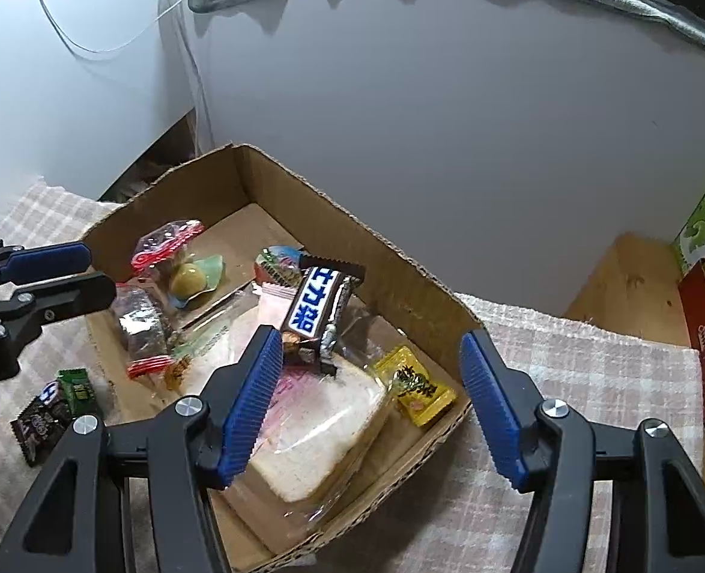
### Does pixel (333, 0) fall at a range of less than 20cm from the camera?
No

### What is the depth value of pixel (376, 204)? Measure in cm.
78.6cm

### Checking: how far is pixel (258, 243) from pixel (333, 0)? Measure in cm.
44.9cm

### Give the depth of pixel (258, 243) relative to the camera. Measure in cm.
29.3cm

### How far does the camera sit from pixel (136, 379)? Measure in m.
0.198m

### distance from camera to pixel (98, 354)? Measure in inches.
6.8in

